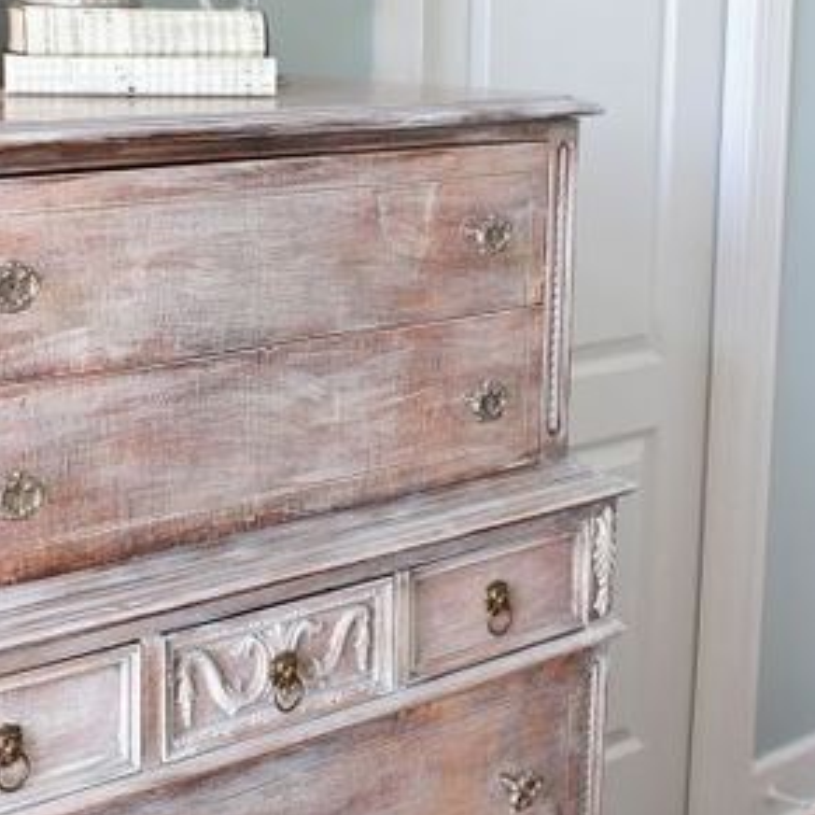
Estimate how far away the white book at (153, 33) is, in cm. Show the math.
Opposite edges: (8, 28), (266, 33)
Physical span ~ 24.8 cm
Apparent span = sqrt((266 - 8)**2 + (33 - 28)**2) = 258 px
Focal length ~ 2200 px
Depth = focal length * physical span / apparent span = 2200 * 24.8 / 258 = 211.5 cm
